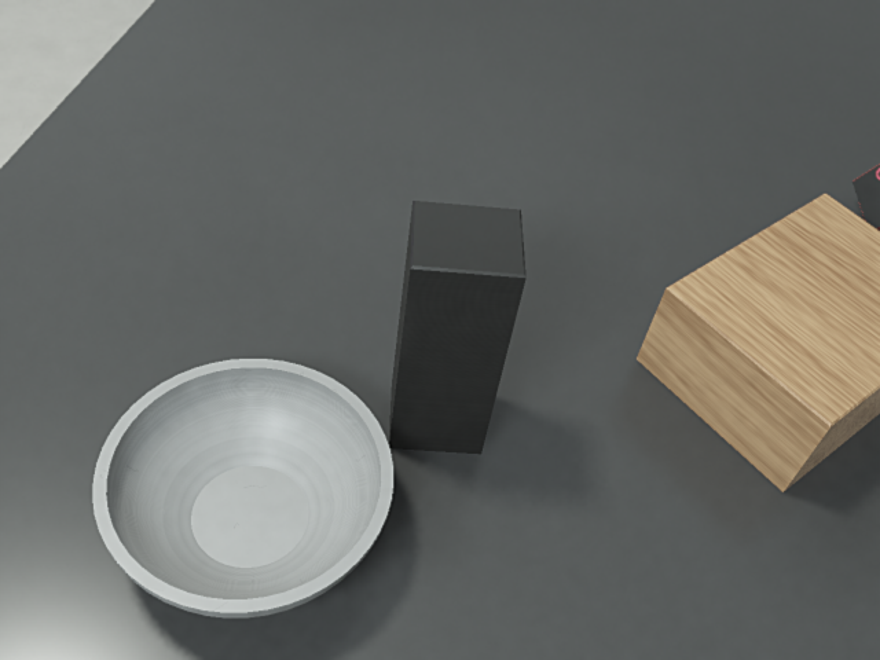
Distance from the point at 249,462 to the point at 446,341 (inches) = 4 in
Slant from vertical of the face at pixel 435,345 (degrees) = 0°
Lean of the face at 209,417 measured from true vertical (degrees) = 44°
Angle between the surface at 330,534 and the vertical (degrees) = 54°
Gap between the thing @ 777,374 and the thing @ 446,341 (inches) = 3 in
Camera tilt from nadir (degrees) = 41°
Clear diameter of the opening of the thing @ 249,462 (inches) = 4 in
